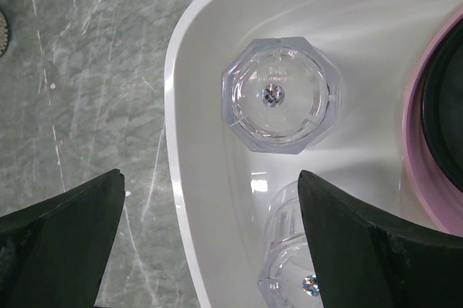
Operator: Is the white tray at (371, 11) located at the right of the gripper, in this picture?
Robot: Yep
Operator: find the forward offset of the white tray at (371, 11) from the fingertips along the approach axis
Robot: 130mm
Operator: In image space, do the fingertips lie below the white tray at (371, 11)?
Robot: Yep
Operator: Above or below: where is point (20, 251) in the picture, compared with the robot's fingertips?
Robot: Below
